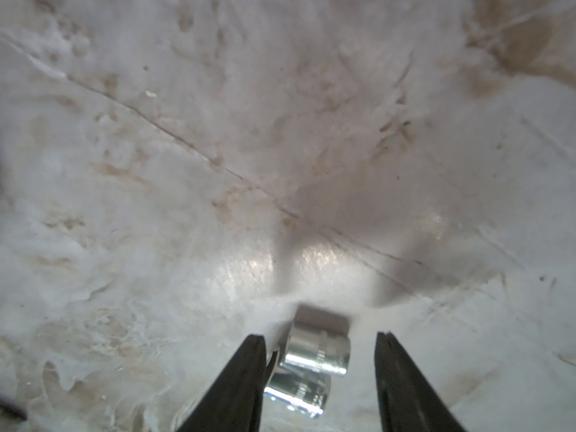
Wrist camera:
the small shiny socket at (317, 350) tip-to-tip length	25mm
